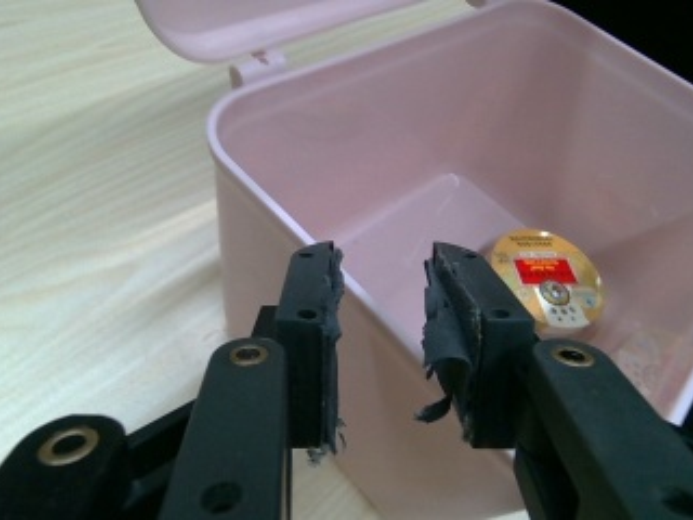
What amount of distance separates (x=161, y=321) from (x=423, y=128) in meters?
0.181

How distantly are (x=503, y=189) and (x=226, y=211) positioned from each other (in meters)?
0.230

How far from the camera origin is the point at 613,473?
5.0cm

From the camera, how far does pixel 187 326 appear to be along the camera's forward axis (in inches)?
9.47

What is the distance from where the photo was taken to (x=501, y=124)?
30.1 cm

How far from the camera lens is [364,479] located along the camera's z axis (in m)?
0.194

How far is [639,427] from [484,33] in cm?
24.0

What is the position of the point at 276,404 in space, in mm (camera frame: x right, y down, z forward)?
(-9, 19, 61)

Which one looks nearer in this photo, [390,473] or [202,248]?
[390,473]

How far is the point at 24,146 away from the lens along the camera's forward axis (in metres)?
0.286

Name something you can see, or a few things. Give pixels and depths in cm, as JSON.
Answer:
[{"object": "coin", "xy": [546, 280], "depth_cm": 27.0}]

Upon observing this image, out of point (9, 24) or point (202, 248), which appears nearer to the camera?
point (202, 248)

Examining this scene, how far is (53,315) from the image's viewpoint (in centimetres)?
23.0

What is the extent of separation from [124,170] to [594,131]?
0.280m

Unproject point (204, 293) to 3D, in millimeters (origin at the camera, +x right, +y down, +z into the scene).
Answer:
(-77, 18, 253)

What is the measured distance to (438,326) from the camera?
8.7cm

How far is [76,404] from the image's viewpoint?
21.0cm

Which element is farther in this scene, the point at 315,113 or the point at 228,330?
the point at 228,330
